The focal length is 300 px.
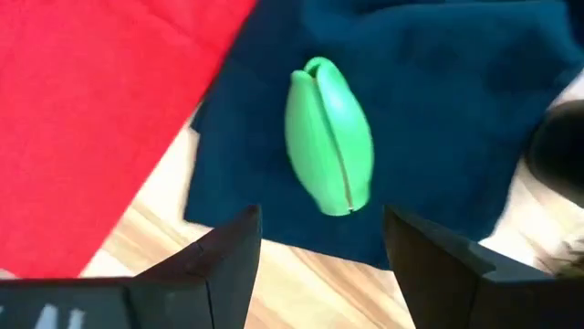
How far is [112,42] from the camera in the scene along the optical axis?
17.7cm

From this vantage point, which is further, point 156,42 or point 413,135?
point 413,135

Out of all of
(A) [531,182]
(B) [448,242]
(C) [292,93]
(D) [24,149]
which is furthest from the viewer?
(A) [531,182]

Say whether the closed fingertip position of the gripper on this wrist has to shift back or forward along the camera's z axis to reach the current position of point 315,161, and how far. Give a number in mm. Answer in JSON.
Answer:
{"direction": "forward", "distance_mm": 56}

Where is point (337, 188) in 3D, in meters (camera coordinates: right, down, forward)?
(0.023, 0.014, 0.169)

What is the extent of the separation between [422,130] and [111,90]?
203 mm

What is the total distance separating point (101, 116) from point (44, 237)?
10.4 centimetres

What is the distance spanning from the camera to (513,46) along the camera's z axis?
0.548 ft

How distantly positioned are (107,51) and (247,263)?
0.17m

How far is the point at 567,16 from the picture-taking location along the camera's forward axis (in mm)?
164

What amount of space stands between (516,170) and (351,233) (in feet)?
0.44

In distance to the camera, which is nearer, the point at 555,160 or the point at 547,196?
the point at 555,160

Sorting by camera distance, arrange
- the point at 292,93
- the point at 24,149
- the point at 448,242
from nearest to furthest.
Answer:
the point at 448,242, the point at 292,93, the point at 24,149

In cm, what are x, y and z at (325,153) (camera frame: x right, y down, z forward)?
(1.5, -0.6, 15.8)

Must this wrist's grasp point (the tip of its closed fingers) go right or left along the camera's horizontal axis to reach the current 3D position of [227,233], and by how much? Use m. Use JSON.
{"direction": "left", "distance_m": 0.029}

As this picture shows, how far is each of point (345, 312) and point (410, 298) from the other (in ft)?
0.63

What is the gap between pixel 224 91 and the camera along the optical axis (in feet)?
0.60

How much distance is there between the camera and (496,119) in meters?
0.20

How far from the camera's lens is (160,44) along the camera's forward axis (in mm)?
178

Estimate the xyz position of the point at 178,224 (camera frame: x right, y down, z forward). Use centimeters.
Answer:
(-8.9, 4.4, 22.0)

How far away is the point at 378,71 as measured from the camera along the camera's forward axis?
17.5 centimetres

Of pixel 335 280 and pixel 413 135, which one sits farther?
pixel 335 280

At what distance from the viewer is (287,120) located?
173 millimetres

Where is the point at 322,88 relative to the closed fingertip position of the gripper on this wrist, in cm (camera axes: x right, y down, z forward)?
(0.2, -5.8, 4.3)

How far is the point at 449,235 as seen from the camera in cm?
7.7

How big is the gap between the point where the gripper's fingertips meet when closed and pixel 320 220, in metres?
0.11

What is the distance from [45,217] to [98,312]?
9.24 inches
